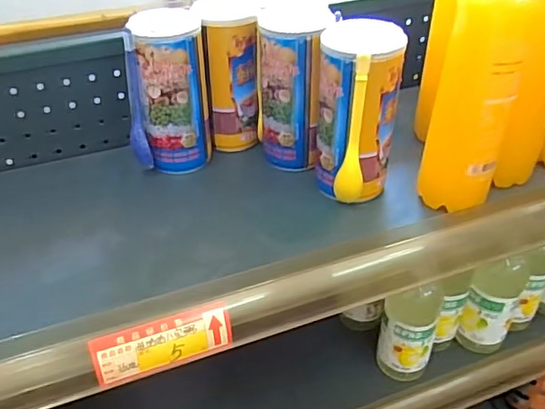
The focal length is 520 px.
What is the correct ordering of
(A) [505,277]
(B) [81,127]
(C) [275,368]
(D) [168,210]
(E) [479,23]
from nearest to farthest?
(E) [479,23], (D) [168,210], (B) [81,127], (A) [505,277], (C) [275,368]

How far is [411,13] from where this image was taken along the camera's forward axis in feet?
2.036

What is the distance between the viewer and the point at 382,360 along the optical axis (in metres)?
0.607

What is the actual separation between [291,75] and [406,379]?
38.4cm

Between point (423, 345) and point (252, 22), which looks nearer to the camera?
point (252, 22)

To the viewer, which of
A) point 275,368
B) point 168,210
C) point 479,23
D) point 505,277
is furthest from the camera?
point 275,368

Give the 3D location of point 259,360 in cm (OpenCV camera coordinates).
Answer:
(-1.7, 19.4, 64.9)

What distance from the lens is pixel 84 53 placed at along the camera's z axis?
503 mm

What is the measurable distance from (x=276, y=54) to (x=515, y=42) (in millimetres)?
185

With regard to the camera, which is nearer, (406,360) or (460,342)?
(406,360)

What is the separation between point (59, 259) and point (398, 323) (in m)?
0.350

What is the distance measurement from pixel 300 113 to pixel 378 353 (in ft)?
1.004

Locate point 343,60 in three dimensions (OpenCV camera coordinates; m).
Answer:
(0.053, -0.109, 0.398)

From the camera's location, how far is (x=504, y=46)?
37.7 cm

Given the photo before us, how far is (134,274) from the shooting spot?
1.312ft

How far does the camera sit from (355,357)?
25.72 inches

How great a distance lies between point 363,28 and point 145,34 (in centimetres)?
19.2

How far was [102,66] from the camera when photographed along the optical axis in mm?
514

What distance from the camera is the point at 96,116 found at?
0.539m

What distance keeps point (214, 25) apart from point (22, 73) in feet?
0.632

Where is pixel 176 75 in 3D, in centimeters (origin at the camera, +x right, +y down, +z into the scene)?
(-8.5, -11.5, 45.6)

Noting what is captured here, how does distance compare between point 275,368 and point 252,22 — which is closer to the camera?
point 252,22

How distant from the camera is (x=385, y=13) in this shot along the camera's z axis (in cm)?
63.2
